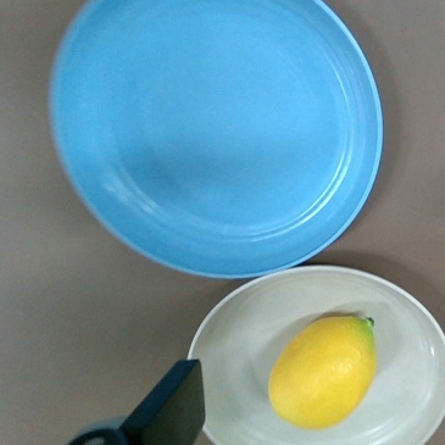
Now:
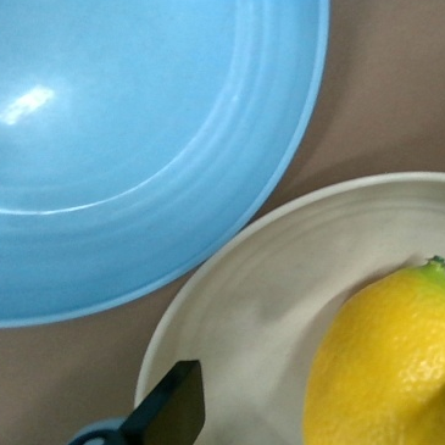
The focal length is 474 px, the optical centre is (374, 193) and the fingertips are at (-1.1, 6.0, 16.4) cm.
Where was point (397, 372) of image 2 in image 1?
[327, 362]
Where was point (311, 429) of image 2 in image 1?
[278, 371]
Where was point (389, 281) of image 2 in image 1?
[342, 319]
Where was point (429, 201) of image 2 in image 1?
[380, 289]
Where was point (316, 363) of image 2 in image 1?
[291, 342]
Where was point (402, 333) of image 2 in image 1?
[337, 347]
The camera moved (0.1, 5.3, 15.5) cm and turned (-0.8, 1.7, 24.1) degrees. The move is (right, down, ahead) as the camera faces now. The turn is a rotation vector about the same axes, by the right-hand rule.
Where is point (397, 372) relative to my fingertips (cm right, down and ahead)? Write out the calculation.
Same point in image 1: (327, 362)
Lens distortion: small, but there's too little parallax to triangulate reliably
Depth ≈ 14.5 cm
Right of the camera = (x - centre x) * depth / focal length = (397 - 374) * 14.5 / 474 = 0.7 cm
Down from the camera = (y - centre y) * depth / focal length = (372 - 193) * 14.5 / 474 = 5.5 cm
Offset = (right, down, depth) - fingertips = (0.7, 5.5, 14.5) - (-1.1, 6.0, 16.4) = (1.8, -0.5, -1.9) cm
Between the fingers? yes
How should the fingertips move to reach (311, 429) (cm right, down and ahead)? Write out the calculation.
Same point in image 1: (278, 371)
Lens distortion: small
Without the rotation = (278, 371) rotated by (0.8, -1.7, -24.1) degrees = (344, 391)
Shift in y = 391 - 429 = -38 px
Pixels from centre = 391 - 193 = 198 px
Depth = (focal length * move down - pixels from centre * move ahead) / shift = (474 * 5.3 - 198 * 15.5) / (-38) = (2512.2 - 3069) / (-38) = -556.8 / (-38) = 14.7 cm
Right of the camera = (x - centre x) * depth / focal length = (311 - 374) * 14.7 / 474 = -2.0 cm
Down from the camera = (y - centre y) * depth / focal length = (429 - 193) * 14.7 / 474 = 7.3 cm
Offset = (right, down, depth) - fingertips = (-2.0, 7.3, 14.7) - (-1.1, 6.0, 16.4) = (-0.9, 1.3, -1.7) cm
Between the fingers? maybe
